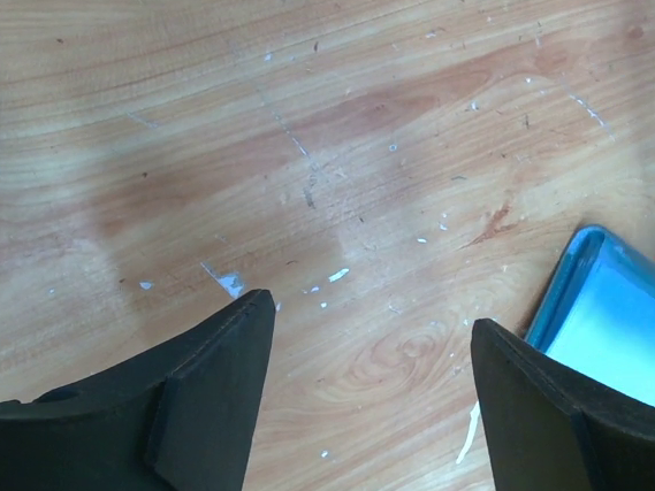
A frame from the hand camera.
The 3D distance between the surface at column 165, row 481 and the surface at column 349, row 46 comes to fifteen centimetres.
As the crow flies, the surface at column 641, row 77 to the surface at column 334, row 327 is nineteen centimetres.
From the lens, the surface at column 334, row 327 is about twenty centimetres away.
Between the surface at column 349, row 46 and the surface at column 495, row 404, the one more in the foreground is the surface at column 495, row 404.
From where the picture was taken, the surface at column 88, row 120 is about sixteen centimetres away.
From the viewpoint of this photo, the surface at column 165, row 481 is nine centimetres away.
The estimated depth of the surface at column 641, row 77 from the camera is twenty-three centimetres.
